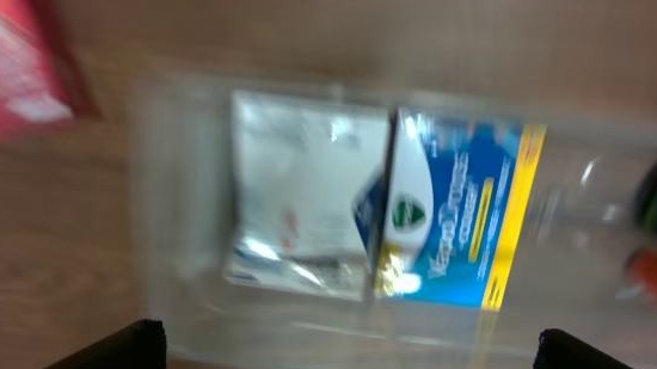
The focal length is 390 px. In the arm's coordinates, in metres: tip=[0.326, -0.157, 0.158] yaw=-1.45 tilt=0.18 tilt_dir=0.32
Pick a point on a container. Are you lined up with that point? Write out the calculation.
Container: pixel (386, 343)
Spot straight below the gripper: (355, 205)
Offset right in the picture ≈ 0.024 m
Offset up in the picture ≈ -0.119 m
Picture right, in the arm's axes = (cos(yaw), sin(yaw)) = (cos(-1.45), sin(-1.45)) = (0.121, -0.993)
Picture up, in the arm's axes = (-sin(yaw), cos(yaw)) = (0.993, 0.121)
Move = offset right × picture right + offset up × picture up = 0.024 × (0.121, -0.993) + (-0.119) × (0.993, 0.121) = (-0.115, -0.038) m
Goal = tip + move = (0.326, -0.157) + (-0.115, -0.038) = (0.211, -0.195) m
Distance to move = √((-0.115)² + (-0.038)²) = 0.121 m
Lined up (within 0.02 m)? 0.121 ≥ 0.02, so no
